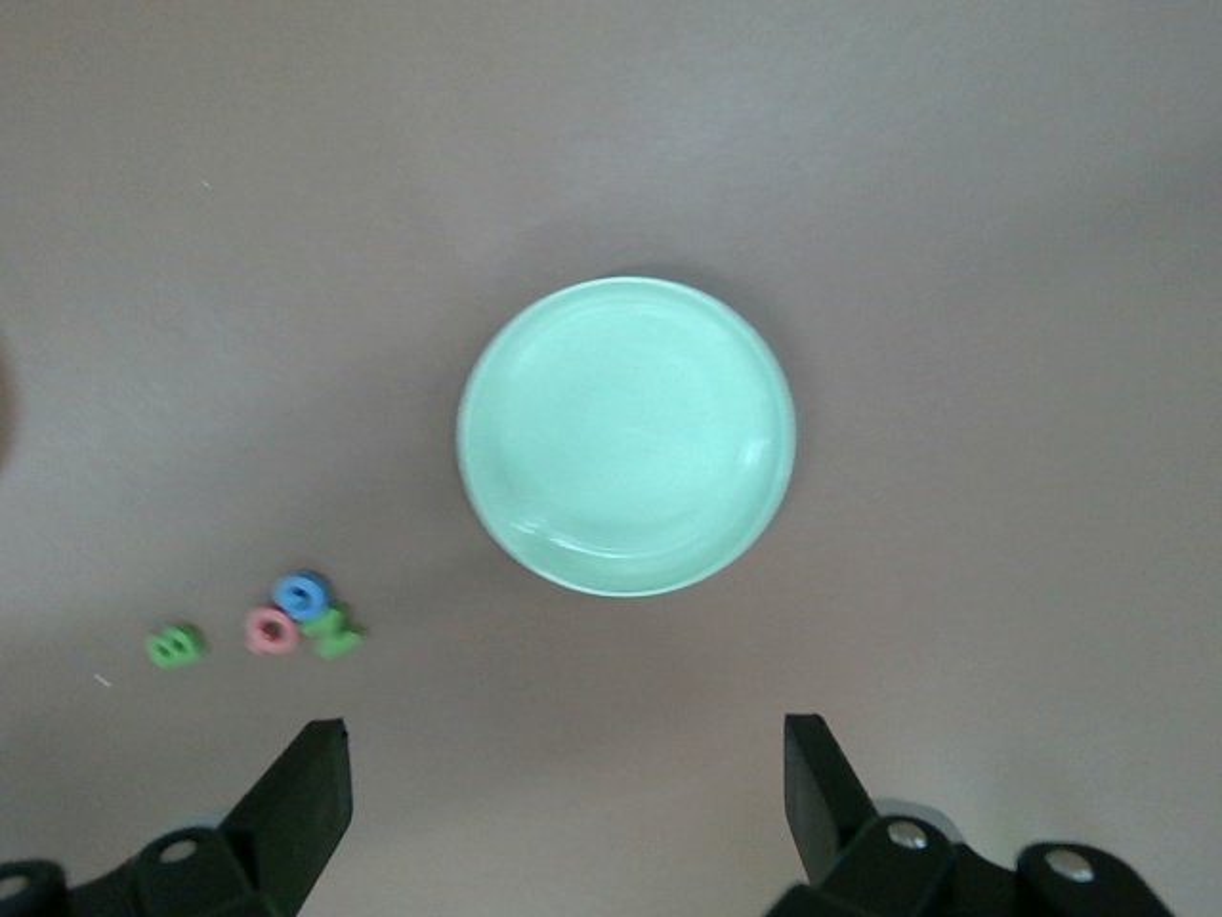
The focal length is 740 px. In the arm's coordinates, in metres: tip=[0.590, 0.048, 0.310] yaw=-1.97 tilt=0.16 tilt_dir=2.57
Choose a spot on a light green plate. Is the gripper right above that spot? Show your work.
Light green plate: at (625, 415)
Where the gripper would land: (607, 421)
Gap right in the image ≈ 0.011 m
Gap up in the image ≈ 0.004 m
Image right, in the arm's axes = (cos(yaw), sin(yaw)) = (cos(-1.97), sin(-1.97)) = (-0.389, -0.921)
Image up, in the arm's axes = (-sin(yaw), cos(yaw)) = (0.921, -0.389)
Move = gap right · image right + gap up · image up = 0.011 · (-0.389, -0.921) + 0.004 · (0.921, -0.389) = (-0.001, -0.012) m
Goal = tip + move = (0.590, 0.048) + (-0.001, -0.012) = (0.589, 0.036) m
Length of the move = √((-0.001)² + (-0.012)²) = 0.012 m
Lined up (within 0.02 m)? 0.012 < 0.02, so yes
